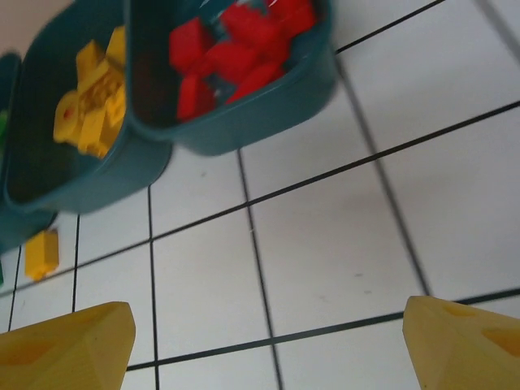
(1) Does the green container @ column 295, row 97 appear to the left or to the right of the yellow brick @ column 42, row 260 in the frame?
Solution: right
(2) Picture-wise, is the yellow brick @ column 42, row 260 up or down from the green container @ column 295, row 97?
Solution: down
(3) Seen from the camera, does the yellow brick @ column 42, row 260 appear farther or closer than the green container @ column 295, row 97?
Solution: farther
